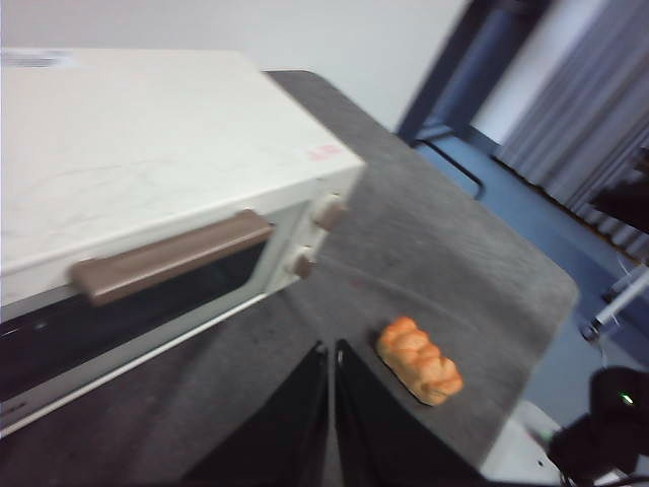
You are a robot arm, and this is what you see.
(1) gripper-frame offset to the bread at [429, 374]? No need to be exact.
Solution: Move the gripper 11 cm right, 24 cm down and 32 cm forward.
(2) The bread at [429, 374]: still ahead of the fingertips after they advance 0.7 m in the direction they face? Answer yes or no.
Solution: no
